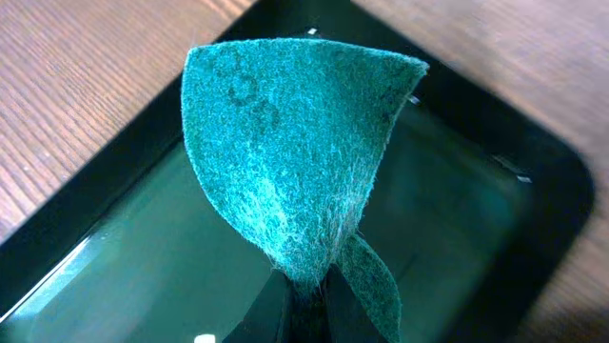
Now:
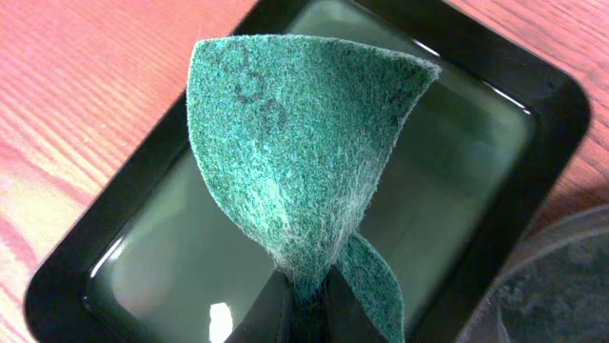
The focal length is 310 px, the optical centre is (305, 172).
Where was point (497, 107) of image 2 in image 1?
[487, 169]
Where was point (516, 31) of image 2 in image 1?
[512, 86]
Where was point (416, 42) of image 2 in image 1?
hidden
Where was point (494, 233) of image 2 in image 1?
[474, 327]
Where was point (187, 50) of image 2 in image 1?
[152, 79]
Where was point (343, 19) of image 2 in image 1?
hidden
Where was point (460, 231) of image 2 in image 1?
[435, 316]
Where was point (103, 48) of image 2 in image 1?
[64, 71]
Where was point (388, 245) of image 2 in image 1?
hidden
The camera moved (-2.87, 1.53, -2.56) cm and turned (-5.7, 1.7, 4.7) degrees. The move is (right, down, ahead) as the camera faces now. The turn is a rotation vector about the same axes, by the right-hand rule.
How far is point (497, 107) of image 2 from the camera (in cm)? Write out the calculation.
In image 1: (487, 169)
Lens distortion: small
Without the rotation = (487, 169) rotated by (5.7, -1.7, -4.7) degrees = (474, 124)
Disparity in x = 474 − 497 = -23 px
Pixels from centre = 474 − 305 = 169 px
Depth = (focal length × move right − pixels from centre × move ahead) / disparity = (310 × (-2.87) − 169 × (-2.56)) / (-23) = (-889.7 − (-432.64)) / (-23) = -457.06 / (-23) = 19.9 cm
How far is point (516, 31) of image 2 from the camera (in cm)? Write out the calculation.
In image 1: (512, 86)
Lens distortion: small
Without the rotation = (512, 86) rotated by (5.7, -1.7, -4.7) degrees = (497, 37)
Disparity in x = 497 − 516 = -19 px
Pixels from centre = 497 − 305 = 192 px
Depth = (focal length × move right − pixels from centre × move ahead) / disparity = (310 × (-2.87) − 192 × (-2.56)) / (-19) = (-889.7 − (-491.52)) / (-19) = -398.18 / (-19) = 21.0 cm
